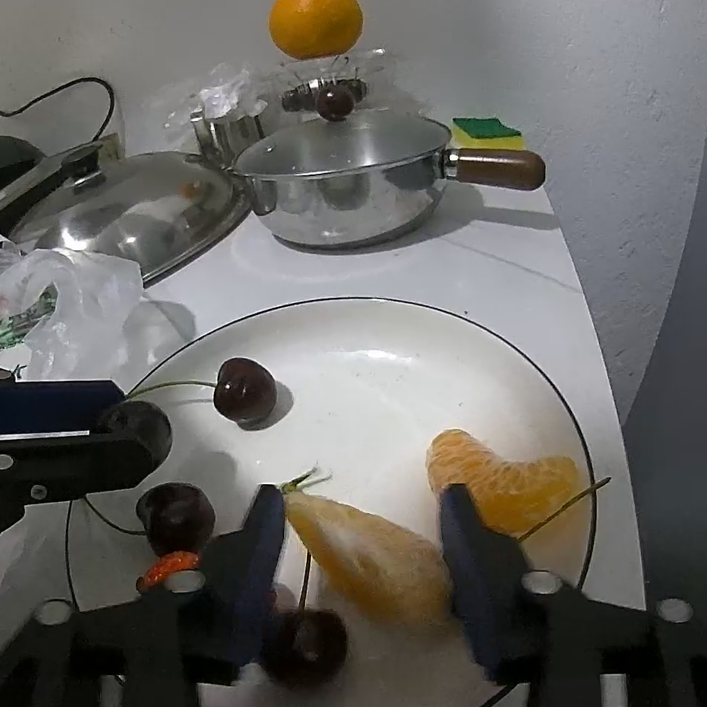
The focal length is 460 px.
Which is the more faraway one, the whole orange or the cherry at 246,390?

The whole orange

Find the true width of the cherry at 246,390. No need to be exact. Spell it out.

One inch

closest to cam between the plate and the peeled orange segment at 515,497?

The peeled orange segment

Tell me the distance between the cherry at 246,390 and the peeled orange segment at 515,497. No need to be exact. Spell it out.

Four inches

